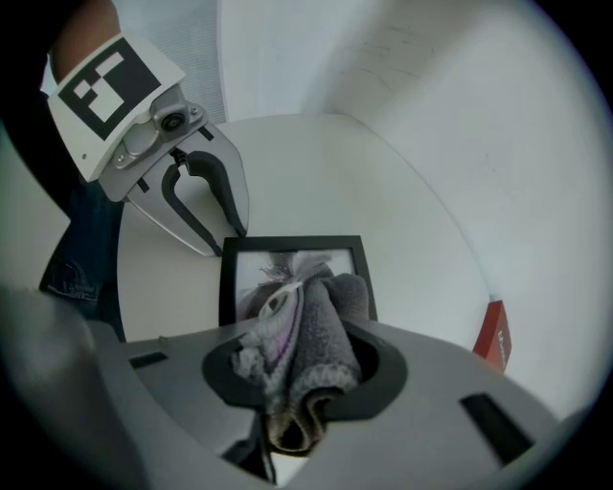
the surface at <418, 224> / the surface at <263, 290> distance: 10.5 in.
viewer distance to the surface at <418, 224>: 8.6 in.
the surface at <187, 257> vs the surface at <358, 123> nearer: The surface at <187, 257>.
